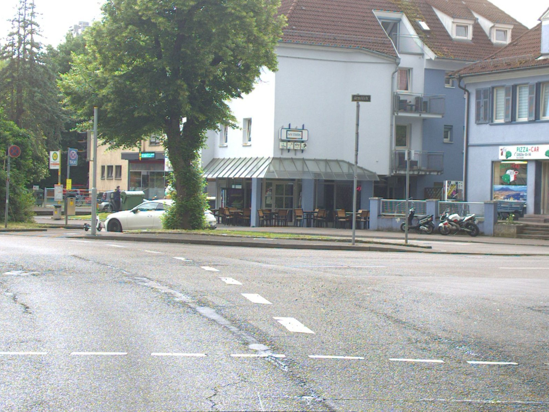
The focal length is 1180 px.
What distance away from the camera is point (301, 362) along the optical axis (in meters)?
10.3

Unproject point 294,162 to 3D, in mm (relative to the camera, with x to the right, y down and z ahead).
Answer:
(972, -2086, 56503)

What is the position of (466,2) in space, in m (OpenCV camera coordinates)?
(10.62, -11.19, 65.15)

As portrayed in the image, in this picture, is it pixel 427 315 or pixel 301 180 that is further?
pixel 301 180

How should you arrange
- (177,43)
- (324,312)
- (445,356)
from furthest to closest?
(177,43)
(324,312)
(445,356)

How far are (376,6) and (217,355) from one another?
52449mm

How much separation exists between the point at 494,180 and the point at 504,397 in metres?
45.7

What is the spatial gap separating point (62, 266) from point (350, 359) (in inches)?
466

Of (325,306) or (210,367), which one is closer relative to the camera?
(210,367)

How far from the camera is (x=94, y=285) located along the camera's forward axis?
703 inches

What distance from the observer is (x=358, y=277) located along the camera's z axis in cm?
2116

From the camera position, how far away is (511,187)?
5291 centimetres

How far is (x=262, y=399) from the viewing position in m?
8.44

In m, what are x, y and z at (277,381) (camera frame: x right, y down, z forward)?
(0.02, 1.37, 9.25)

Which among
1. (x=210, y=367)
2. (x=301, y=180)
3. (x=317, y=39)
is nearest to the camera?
(x=210, y=367)

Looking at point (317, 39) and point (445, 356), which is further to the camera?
point (317, 39)

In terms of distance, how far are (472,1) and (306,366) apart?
57.7 metres

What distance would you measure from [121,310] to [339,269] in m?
10.1

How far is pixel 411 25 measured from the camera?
2462 inches

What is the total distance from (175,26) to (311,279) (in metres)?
14.8

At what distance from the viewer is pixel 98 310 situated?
46.6ft

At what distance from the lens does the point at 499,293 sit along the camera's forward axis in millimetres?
18860

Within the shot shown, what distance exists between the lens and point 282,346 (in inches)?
446
